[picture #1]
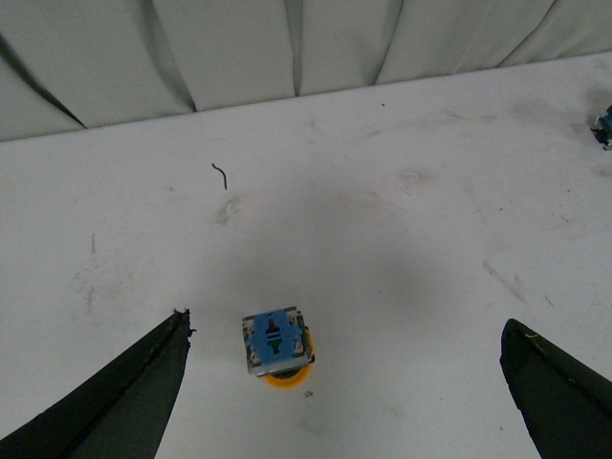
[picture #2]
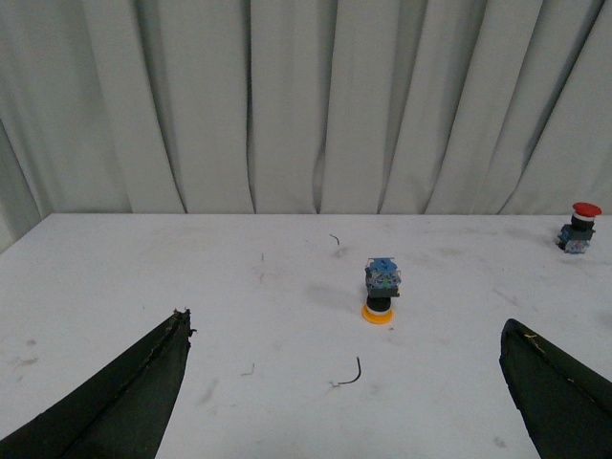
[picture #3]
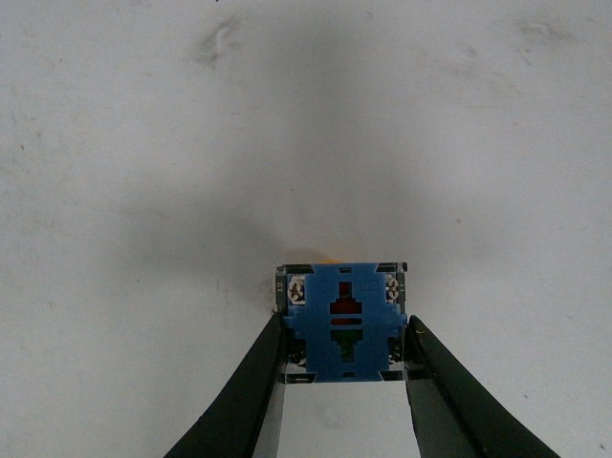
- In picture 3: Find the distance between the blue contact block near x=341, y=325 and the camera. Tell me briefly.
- Approximately 94 millimetres.
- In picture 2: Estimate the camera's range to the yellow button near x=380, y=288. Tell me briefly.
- About 435 millimetres.
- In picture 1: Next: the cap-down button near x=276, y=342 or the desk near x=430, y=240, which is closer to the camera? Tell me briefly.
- the cap-down button
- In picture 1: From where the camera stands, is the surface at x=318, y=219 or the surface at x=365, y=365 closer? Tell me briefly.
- The surface at x=365, y=365 sits closer.
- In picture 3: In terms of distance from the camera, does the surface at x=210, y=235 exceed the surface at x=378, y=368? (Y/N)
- Y.
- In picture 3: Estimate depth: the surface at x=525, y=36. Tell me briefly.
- Maybe 204 millimetres.
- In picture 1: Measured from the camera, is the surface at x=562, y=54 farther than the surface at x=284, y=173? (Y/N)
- Y.
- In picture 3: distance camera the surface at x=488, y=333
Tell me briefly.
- The camera is 177 millimetres from the surface at x=488, y=333.
